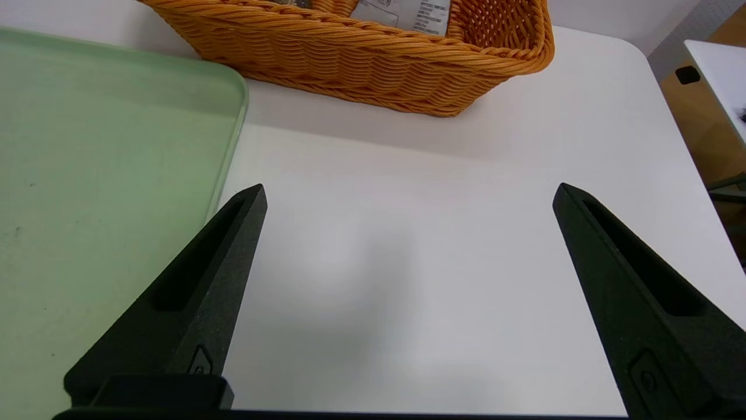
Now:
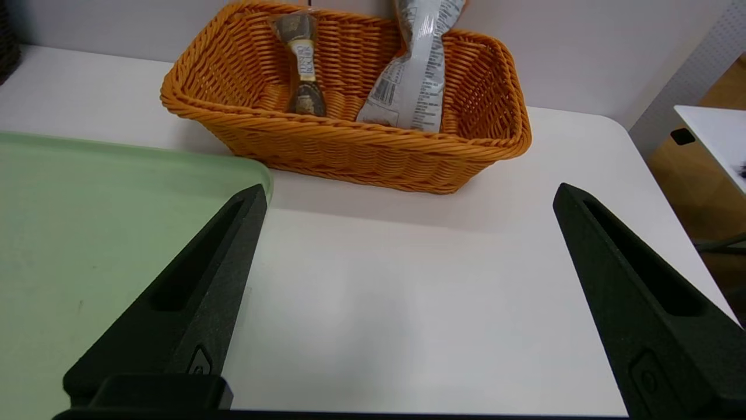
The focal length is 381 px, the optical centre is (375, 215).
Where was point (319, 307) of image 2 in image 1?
[302, 237]
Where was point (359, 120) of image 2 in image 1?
[352, 18]
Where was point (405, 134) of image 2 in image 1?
[407, 36]
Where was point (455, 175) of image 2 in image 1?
[460, 94]
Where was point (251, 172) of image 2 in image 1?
[222, 82]
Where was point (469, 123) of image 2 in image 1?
[477, 36]
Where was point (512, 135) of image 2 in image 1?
[532, 46]
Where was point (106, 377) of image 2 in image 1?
on the gripper
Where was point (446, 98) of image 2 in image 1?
[453, 5]
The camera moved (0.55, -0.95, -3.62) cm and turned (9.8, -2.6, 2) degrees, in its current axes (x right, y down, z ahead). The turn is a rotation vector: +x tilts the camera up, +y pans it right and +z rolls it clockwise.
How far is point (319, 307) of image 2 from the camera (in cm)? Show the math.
Match in image 1: (302, 237)
Lens distortion: small
Without the rotation = (302, 237) rotated by (-9.8, 2.6, -2) degrees = (320, 306)
Shift in x = 320 − 319 = 1 px, too small to triangulate
Estimated depth ≈ 28.3 cm
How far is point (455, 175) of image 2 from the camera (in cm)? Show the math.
Match in image 1: (460, 94)
Lens distortion: small
Without the rotation = (460, 94) rotated by (-9.8, 2.6, -2) degrees = (472, 159)
Shift in x = 472 − 455 = 17 px
Pixels from centre = 472 − 375 = 97 px
Depth = (focal length × move right − pixels from centre × move ahead) ÷ shift = (381 × 0.55 − 97 × (-3.62)) ÷ 17 = (209.55 − (-351.14)) ÷ 17 = 560.69 ÷ 17 = 33.0 cm
